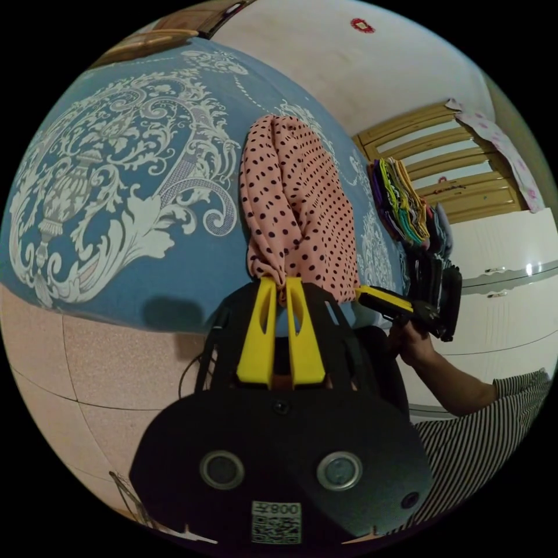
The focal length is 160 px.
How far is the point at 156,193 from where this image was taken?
0.129 metres

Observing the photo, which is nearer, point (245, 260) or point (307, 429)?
point (307, 429)

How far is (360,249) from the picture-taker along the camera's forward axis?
1.514 feet

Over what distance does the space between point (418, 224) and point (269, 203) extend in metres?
0.886

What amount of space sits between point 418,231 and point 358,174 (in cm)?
45.8

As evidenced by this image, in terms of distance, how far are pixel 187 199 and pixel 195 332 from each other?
0.490 ft

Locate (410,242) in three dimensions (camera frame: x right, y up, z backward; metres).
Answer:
(0.935, 0.306, -0.949)

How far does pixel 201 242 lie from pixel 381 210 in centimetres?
83.7

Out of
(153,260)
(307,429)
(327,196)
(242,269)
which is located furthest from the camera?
(327,196)

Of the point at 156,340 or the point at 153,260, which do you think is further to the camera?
the point at 156,340

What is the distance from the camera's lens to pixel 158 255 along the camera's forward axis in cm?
12.8

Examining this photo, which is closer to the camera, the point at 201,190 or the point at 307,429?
the point at 307,429

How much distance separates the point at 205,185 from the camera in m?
0.170

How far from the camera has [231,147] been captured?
0.200 metres

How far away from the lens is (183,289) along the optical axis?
0.465ft

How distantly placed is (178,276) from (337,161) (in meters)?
0.630

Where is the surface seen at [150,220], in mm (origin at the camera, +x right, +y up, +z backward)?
(-132, 63, -125)

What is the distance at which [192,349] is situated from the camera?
0.629m

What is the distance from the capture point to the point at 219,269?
0.173 metres

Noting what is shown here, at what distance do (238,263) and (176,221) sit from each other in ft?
0.281

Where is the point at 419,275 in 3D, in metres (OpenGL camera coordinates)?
(0.933, 0.061, -0.872)

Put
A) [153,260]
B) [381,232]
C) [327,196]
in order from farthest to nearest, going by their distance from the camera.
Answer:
[381,232], [327,196], [153,260]

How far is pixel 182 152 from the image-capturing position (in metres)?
0.148
